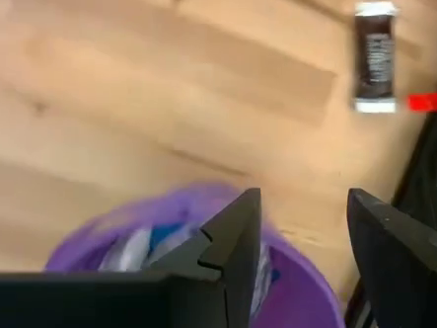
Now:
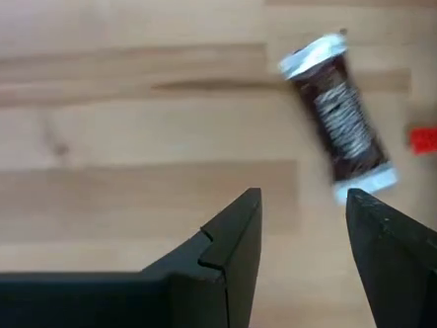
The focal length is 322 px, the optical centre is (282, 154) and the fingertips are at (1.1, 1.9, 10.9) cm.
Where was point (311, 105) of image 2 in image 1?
[362, 38]
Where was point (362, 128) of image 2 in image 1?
[387, 67]
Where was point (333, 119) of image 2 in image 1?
[373, 52]
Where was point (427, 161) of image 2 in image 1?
[414, 111]
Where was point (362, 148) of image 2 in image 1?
[383, 79]
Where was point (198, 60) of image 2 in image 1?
out of view
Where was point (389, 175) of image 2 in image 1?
[390, 106]
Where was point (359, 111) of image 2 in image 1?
[390, 54]
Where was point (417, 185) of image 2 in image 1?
[404, 120]
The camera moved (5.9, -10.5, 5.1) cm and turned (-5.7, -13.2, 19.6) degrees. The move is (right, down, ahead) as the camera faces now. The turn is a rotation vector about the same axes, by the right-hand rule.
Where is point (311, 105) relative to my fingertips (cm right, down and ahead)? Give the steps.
Same point in image 1: (362, 38)
Lens distortion: small
Corrected for the turn = (362, 38) rotated by (5.7, 13.2, -19.6) degrees = (395, -46)
Parallax in y = -46 - 105 = -151 px
Pixels from centre = -46 - 154 = -200 px
Depth = (focal length · move down - pixels from centre · move ahead) / parallax = (322 · (-10.5) - (-200) · 5.1) / (-151) = (-3381 - (-1020)) / (-151) = -2361 / (-151) = 15.6 cm
Right of the camera = (x - centre x) · depth / focal length = (311 - 282) · 15.6 / 322 = 1.4 cm
Down from the camera = (y - centre y) · depth / focal length = (105 - 154) · 15.6 / 322 = -2.4 cm
From the fingertips = (right, down, depth) - fingertips = (1.4, -2.4, 15.6) - (1.1, 1.9, 10.9) = (0.3, -4.3, 4.7) cm
Between the fingers? no
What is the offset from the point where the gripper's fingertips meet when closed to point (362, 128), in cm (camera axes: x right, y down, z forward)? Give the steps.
Same point in image 1: (387, 67)
Lens distortion: small
Corrected for the turn = (387, 67) rotated by (5.7, 13.2, -19.6) degrees = (434, -27)
Parallax in y = -27 - 128 = -155 px
Pixels from centre = -27 - 154 = -181 px
Depth = (focal length · move down - pixels from centre · move ahead) / parallax = (322 · (-10.5) - (-181) · 5.1) / (-155) = (-3381 - (-923.1)) / (-155) = -2457.9 / (-155) = 15.9 cm
Right of the camera = (x - centre x) · depth / focal length = (362 - 282) · 15.9 / 322 = 4.0 cm
Down from the camera = (y - centre y) · depth / focal length = (128 - 154) · 15.9 / 322 = -1.3 cm
From the fingertips = (right, down, depth) - fingertips = (4.0, -1.3, 15.9) - (1.1, 1.9, 10.9) = (2.9, -3.2, 5.0) cm
Between the fingers? no
